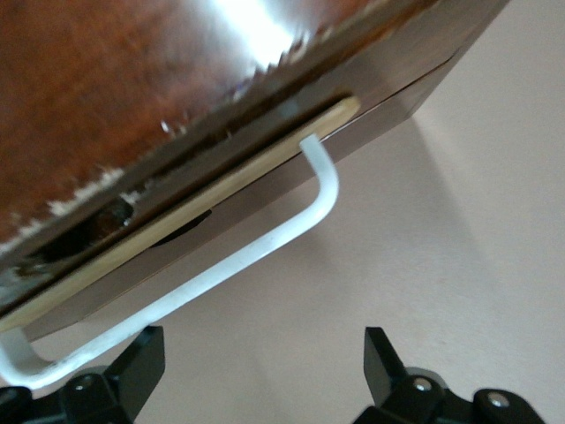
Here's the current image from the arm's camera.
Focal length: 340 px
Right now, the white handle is 0.103 m from the gripper tips.
